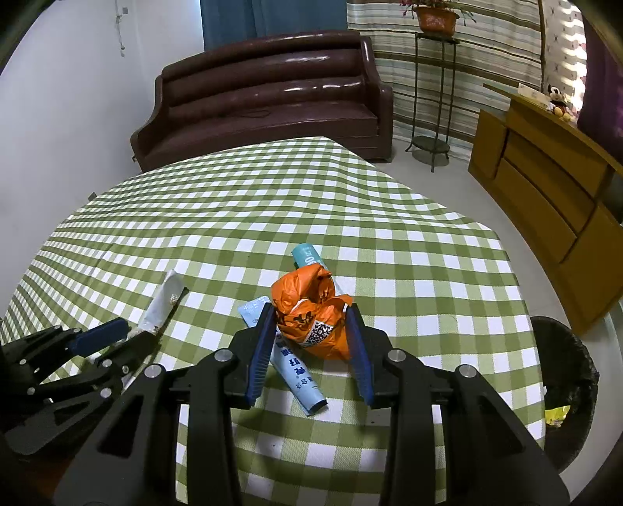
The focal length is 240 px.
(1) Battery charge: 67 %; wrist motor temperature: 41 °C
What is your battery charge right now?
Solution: My battery charge is 67 %.
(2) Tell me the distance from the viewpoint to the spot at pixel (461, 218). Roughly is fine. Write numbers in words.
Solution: Twenty-three centimetres.
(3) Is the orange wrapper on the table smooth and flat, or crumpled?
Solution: Crumpled
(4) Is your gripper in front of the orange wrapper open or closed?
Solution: Open
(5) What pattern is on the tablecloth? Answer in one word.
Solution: Checked
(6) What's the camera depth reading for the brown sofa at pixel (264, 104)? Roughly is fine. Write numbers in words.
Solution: One hundred fifty-eight centimetres.
